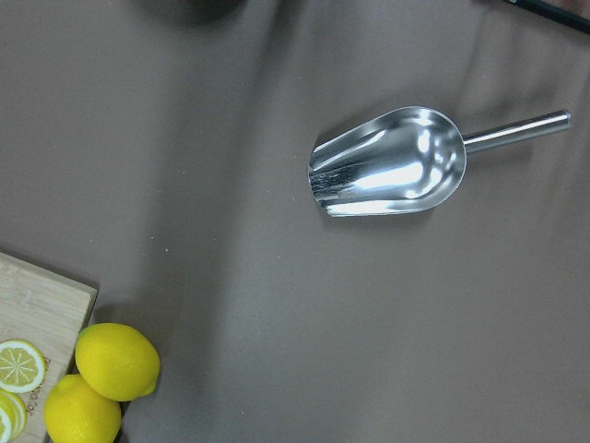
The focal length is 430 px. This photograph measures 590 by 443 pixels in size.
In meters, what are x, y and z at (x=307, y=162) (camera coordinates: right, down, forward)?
(0.012, -0.059, 0.438)

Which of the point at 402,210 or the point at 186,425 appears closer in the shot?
the point at 402,210

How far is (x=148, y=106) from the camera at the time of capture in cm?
42.9

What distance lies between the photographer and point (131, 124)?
432mm

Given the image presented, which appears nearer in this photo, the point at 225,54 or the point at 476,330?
the point at 225,54

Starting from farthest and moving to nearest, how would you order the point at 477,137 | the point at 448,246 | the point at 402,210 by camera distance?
the point at 448,246, the point at 402,210, the point at 477,137

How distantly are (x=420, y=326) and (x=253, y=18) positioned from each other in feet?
1.19

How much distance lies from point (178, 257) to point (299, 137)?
178 millimetres

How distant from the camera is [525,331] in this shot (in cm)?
46.2

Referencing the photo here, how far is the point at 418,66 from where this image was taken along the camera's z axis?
42.6cm

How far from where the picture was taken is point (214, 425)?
1.558 feet

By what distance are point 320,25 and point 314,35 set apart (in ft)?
0.04

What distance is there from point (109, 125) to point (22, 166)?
0.10 meters

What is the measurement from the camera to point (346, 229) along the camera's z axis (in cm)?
44.7

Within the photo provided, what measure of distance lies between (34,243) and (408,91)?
41.7cm

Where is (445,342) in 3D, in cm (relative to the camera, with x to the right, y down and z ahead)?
(16.3, 13.3, 46.3)

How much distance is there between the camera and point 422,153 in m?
0.41

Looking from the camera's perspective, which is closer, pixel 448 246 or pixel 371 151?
pixel 371 151

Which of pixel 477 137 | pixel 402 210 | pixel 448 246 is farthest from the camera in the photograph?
pixel 448 246

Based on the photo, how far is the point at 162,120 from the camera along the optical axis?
16.98 inches

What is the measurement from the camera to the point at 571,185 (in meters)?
0.44

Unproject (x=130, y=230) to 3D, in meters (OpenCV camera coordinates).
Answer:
(-0.173, 0.011, 0.446)

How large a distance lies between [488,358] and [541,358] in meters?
0.06
